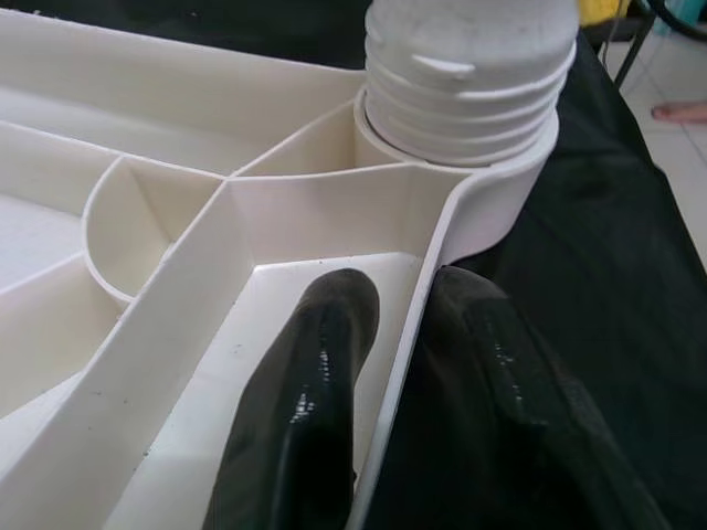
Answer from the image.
Not the pixel distance, the real one: how far is the point at column 590, row 293 from the point at column 654, row 242?
A. 5 centimeters
B. 3 centimeters
B
Not the pixel distance, the real one: how far is the point at column 657, row 178 from the point at column 473, row 57?
A. 12 centimeters
B. 2 centimeters
C. 4 centimeters
D. 7 centimeters
A
Not the pixel distance, the real one: how far is the point at column 303, row 272 from the point at column 83, row 279?
A. 9 centimeters
B. 6 centimeters
B
